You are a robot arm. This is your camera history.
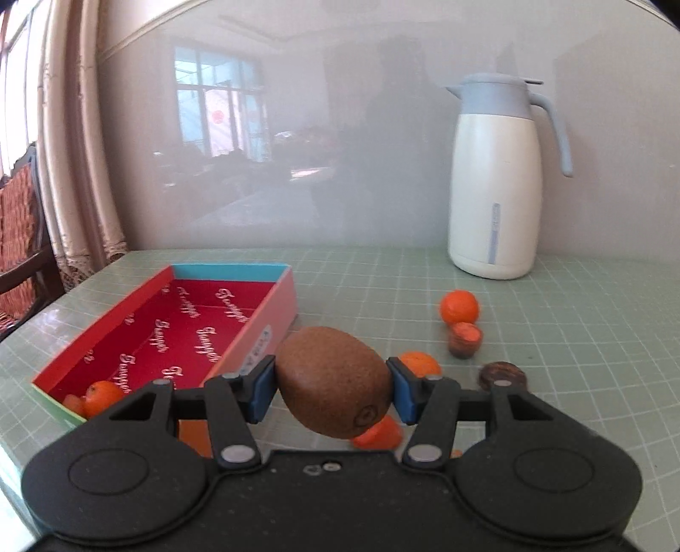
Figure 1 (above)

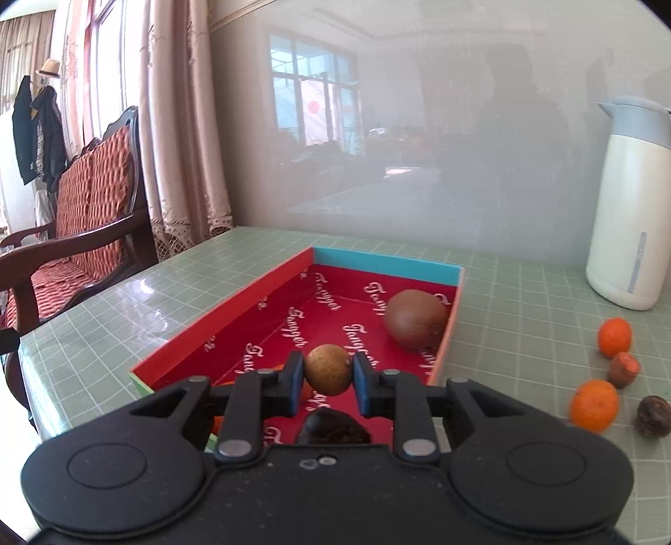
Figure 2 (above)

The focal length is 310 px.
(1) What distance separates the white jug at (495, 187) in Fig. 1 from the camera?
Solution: The camera sees the white jug at (495, 187) in Fig. 1 at a depth of 0.323 m.
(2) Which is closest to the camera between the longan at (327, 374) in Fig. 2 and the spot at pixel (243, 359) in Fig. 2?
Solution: Comparing how far the longan at (327, 374) in Fig. 2 and the spot at pixel (243, 359) in Fig. 2 are from the camera, the nearer is the longan at (327, 374) in Fig. 2.
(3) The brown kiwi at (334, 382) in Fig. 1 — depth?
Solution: As far as I can tell, the brown kiwi at (334, 382) in Fig. 1 is 0.104 m from the camera.
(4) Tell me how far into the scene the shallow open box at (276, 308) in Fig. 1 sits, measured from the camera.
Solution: The camera is separated from the shallow open box at (276, 308) in Fig. 1 by 0.281 m.
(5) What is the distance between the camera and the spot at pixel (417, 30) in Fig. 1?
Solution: From the lens, the spot at pixel (417, 30) in Fig. 1 is about 0.349 m away.
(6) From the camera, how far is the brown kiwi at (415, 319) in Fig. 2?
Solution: The estimated depth of the brown kiwi at (415, 319) in Fig. 2 from the camera is 0.239 m.
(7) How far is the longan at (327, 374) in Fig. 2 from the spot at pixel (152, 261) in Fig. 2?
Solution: Between the longan at (327, 374) in Fig. 2 and the spot at pixel (152, 261) in Fig. 2, the distance is 0.804 m.
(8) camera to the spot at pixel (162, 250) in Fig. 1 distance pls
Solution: The distance between the camera and the spot at pixel (162, 250) in Fig. 1 comes out to 0.605 m.
